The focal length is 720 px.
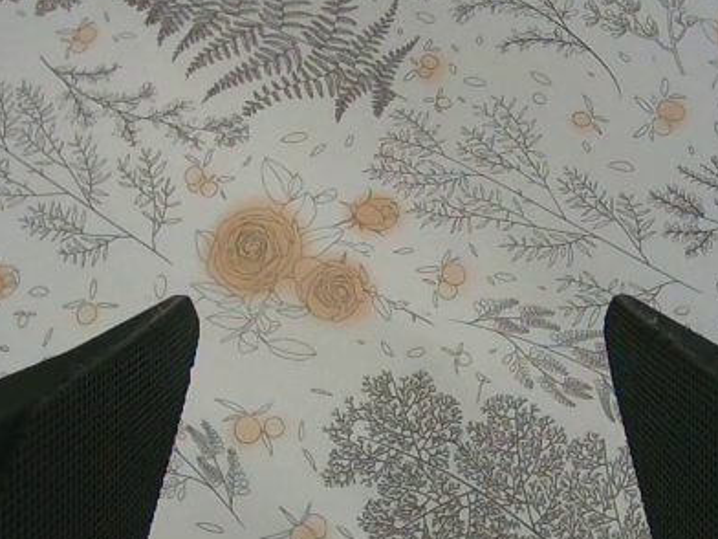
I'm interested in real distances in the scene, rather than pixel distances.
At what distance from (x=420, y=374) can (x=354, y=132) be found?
0.117 metres

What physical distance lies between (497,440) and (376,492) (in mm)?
51

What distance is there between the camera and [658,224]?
12.07 inches

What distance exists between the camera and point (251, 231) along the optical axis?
325mm

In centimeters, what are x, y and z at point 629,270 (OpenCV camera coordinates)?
(11.6, 0.0, 30.2)

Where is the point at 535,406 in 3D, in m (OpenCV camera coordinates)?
(0.071, 0.054, 0.289)

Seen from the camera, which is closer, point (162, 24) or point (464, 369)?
point (464, 369)

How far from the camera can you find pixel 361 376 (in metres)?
0.300

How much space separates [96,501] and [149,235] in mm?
235

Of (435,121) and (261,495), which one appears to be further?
(435,121)

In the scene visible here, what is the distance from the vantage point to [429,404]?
0.963 ft

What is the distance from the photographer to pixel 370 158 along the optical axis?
33.1 cm

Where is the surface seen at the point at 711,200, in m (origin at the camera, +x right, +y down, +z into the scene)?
(0.156, -0.030, 0.307)

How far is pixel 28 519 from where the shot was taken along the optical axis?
3.52 inches

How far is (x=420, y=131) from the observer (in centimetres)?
33.3

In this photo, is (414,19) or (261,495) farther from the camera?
(414,19)

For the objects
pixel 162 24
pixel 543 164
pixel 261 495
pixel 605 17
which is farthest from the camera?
pixel 162 24

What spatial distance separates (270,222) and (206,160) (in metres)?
0.046

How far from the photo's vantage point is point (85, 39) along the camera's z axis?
36.9 centimetres

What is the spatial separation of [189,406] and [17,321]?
3.47 inches

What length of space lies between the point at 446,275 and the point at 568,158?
0.261 ft

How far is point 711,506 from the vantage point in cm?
9.8

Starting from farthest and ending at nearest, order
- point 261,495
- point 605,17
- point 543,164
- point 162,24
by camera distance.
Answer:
point 162,24, point 605,17, point 543,164, point 261,495
